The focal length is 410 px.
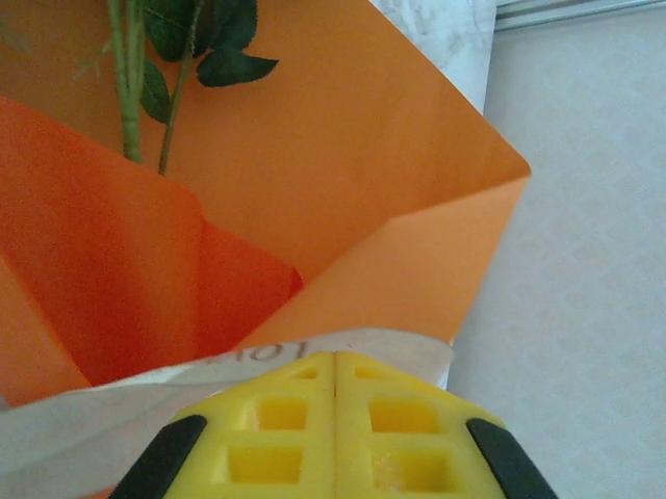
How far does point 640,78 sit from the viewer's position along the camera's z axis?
53.4cm

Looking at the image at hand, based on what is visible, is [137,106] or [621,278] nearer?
[137,106]

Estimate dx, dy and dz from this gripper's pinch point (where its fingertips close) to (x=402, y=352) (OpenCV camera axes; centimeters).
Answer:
(1.9, 0.0, 2.1)

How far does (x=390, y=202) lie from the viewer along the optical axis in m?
0.21

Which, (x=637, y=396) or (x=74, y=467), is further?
(x=637, y=396)

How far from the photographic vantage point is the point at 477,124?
7.29 inches

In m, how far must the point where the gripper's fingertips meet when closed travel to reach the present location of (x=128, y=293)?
0.10

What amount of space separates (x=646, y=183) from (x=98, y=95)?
0.63 m

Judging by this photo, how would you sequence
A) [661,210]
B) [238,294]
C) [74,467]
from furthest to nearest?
[661,210]
[238,294]
[74,467]

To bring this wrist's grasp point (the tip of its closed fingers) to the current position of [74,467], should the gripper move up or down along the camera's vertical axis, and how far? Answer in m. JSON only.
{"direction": "down", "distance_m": 0.039}

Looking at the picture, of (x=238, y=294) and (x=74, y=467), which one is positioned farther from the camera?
(x=238, y=294)

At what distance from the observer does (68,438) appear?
126 millimetres

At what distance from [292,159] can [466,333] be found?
539 mm

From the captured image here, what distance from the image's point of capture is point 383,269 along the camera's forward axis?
148 millimetres

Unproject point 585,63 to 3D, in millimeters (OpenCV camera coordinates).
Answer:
(359, -260, 570)

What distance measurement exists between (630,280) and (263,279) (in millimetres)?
547

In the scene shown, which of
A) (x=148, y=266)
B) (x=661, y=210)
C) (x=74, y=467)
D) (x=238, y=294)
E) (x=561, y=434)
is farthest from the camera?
(x=561, y=434)

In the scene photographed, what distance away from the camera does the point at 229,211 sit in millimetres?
224

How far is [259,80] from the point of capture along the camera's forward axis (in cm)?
21.9

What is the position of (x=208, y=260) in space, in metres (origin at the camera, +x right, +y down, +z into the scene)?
(-0.058, 0.006, 0.192)

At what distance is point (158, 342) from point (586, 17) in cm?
68.6

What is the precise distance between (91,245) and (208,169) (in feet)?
0.30

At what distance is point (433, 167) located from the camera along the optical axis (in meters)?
0.20

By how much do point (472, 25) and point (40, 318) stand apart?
1.915 feet

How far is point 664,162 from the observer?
1.705 feet

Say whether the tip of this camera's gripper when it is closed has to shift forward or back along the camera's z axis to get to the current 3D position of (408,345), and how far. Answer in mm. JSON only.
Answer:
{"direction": "forward", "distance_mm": 23}

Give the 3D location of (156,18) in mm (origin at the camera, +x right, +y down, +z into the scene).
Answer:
(-74, -97, 170)
